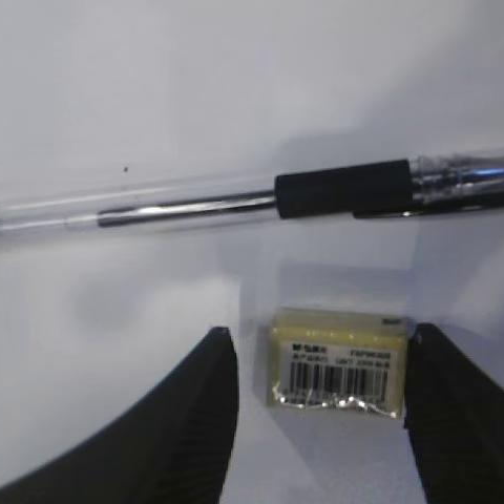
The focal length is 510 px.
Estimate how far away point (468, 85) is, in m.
0.113
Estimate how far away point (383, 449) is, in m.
0.134
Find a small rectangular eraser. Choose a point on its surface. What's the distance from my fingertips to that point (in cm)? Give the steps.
Where the fingertips would meet: pixel (319, 340), depth ≈ 12.1 cm
Small rectangular eraser: pixel (337, 362), depth ≈ 11.7 cm
Ahead = object depth − fingertip depth = 11.7 − 12.1 = -0.4 cm
Right of the fingertips ≈ 0.4 cm
Down from the fingertips ≈ 0.4 cm
Total distance = √(ahead² + right² + down²) = √((-0.4)² + 0.4² + 0.4²) = 0.7 cm
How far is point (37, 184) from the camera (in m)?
0.126
